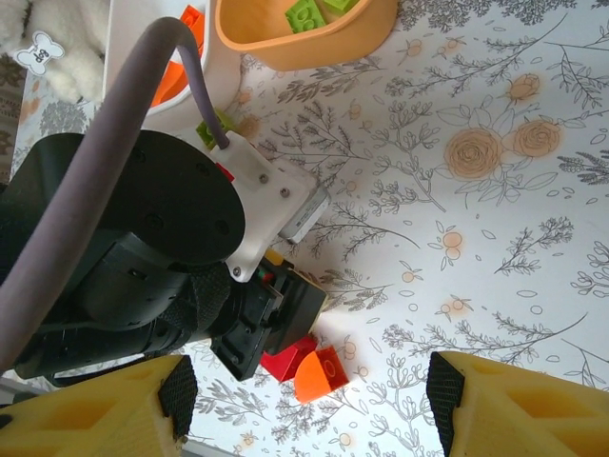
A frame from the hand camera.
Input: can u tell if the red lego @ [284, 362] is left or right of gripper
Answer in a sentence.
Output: To reach the red lego @ [284, 362], the hand has to go left.
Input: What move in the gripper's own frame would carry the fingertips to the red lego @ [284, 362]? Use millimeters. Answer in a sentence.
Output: Measured from the fingertips in the tool frame, the red lego @ [284, 362] lies 18 mm left, 144 mm down and 147 mm forward.
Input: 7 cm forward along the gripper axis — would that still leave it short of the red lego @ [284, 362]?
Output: Yep
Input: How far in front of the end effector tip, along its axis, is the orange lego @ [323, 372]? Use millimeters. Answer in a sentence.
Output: Along the gripper's pointing direction, the orange lego @ [323, 372] lies ahead of the fingertips by 132 mm.
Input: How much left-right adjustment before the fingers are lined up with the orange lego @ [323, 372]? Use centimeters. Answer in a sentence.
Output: Seen from the wrist camera, the orange lego @ [323, 372] is offset from the fingertips by 1.1 cm right.
